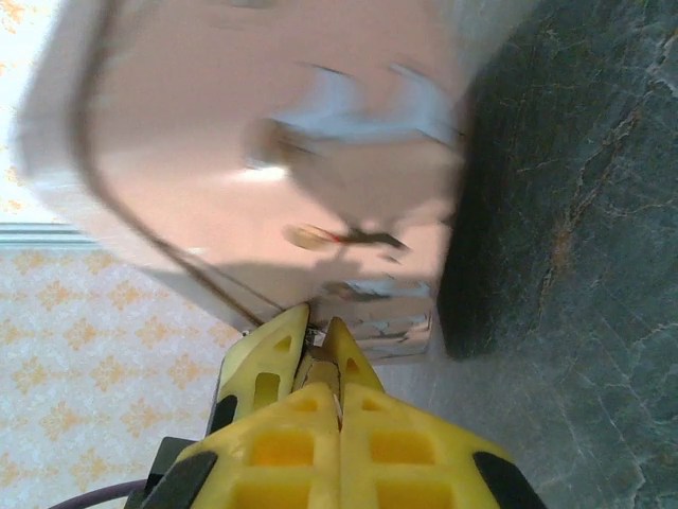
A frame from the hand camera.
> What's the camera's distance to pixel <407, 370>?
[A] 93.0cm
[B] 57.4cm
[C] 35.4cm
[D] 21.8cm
C
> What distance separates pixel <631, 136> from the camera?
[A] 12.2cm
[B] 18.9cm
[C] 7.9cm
A
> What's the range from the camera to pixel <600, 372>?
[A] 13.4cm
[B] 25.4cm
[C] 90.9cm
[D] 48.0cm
A
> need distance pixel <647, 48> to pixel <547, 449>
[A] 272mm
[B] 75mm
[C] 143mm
C
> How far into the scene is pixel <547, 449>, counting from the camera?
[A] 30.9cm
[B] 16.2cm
B
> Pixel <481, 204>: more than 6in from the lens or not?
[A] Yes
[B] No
A
